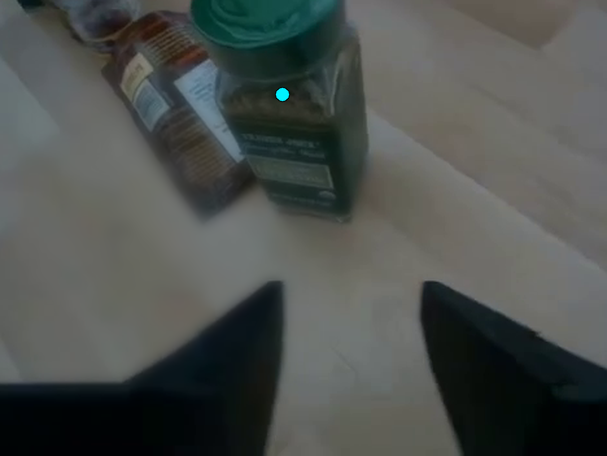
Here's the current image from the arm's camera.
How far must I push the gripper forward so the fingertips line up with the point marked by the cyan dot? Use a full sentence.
Counting only the direction the gripper points, the point marked by the cyan dot is ahead of the jaw tips by 1.6 inches.
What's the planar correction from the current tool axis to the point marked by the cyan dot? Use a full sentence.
The lateral and vertical move bringing the gripper in line with the point marked by the cyan dot is 0.8 inches left and 1.9 inches up.
